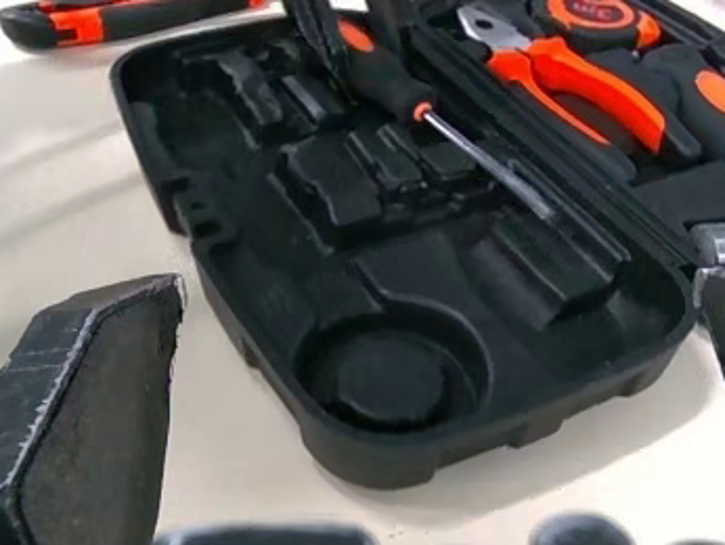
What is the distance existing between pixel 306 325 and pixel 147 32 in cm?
24.2

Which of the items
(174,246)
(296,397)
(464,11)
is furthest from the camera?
(464,11)

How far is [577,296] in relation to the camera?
0.877 ft

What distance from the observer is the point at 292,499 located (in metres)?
0.227

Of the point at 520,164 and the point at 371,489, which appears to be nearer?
the point at 371,489

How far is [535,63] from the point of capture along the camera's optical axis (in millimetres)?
369

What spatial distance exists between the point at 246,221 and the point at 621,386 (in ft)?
0.449

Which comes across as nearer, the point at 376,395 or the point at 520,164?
the point at 376,395

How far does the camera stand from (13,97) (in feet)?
1.220

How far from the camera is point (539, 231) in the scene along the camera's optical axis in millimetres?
291

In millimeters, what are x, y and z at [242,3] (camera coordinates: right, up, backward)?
(-64, 146, -450)

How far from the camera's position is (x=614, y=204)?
0.296 meters

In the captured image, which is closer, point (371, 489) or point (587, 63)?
point (371, 489)

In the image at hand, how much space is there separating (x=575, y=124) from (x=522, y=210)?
5.6 centimetres

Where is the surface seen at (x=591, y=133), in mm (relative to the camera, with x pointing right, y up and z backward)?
(92, 56, -328)

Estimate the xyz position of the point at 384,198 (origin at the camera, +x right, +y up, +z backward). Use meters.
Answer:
(0.008, 0.027, -0.301)

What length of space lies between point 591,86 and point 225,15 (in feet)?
0.670

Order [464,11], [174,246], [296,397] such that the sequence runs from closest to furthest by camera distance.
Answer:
[296,397], [174,246], [464,11]

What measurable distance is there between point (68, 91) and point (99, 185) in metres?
0.078

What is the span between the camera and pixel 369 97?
34.5 centimetres

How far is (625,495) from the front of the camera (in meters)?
0.232

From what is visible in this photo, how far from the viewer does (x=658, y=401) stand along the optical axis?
25.9 centimetres

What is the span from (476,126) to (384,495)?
0.539ft
